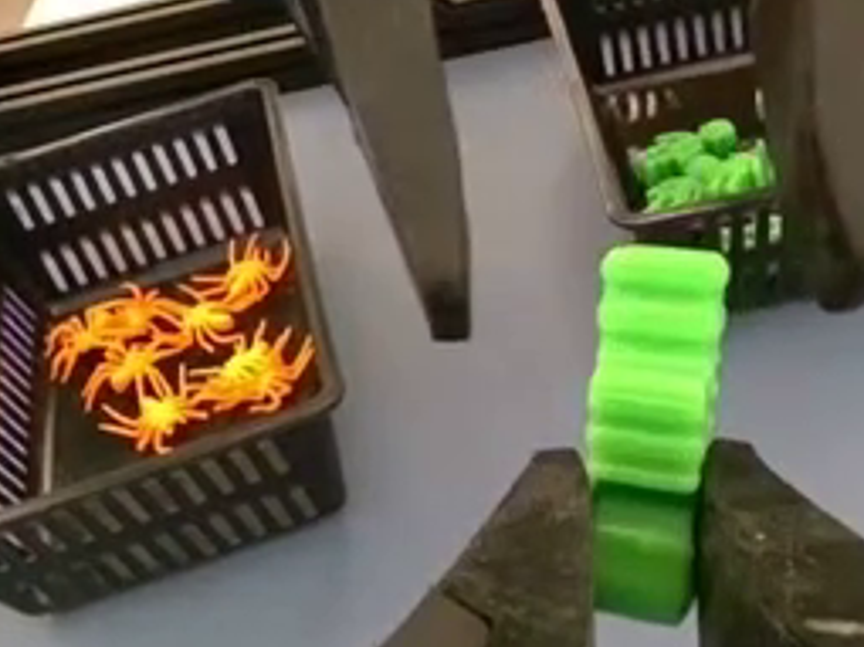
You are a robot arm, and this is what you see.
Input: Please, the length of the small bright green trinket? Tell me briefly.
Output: Best guess, 3.4 cm.
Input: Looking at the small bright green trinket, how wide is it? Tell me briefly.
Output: Roughly 1.1 cm.
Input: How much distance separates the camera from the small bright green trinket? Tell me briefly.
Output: Roughly 9.8 cm from the viewpoint.
